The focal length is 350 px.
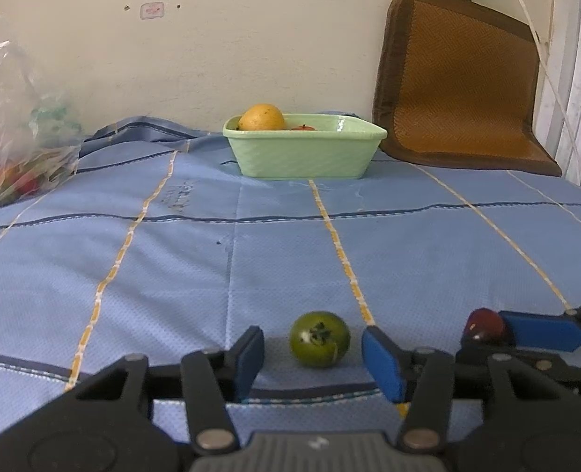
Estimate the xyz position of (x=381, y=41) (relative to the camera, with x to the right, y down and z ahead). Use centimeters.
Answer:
(13.9, -31.4, 48.4)

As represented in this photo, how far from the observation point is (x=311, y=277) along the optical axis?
21.7 centimetres

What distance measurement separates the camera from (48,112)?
37.2cm

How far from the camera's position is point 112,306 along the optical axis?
0.608 feet

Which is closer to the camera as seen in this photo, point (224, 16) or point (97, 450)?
point (97, 450)

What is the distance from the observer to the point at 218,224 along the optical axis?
27.6 centimetres

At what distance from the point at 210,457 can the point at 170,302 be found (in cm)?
15.1

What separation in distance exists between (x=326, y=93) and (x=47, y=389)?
1.712 ft

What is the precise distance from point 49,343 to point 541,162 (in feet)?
2.34

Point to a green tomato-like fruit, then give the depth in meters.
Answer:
[320, 338], 0.146 meters

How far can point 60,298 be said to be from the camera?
0.617 ft

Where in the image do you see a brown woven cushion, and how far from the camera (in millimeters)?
(459, 82), 514 millimeters

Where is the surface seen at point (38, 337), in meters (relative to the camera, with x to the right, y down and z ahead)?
(-0.148, 0.056, 0.158)

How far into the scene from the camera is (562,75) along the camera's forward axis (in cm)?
51.2

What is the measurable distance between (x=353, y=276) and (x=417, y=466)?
17.3 centimetres

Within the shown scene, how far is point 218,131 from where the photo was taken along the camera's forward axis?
520mm

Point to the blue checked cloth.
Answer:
[216, 260]

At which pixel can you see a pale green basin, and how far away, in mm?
[305, 145], 337 mm

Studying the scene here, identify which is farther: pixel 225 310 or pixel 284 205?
pixel 284 205

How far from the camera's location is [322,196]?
1.067ft
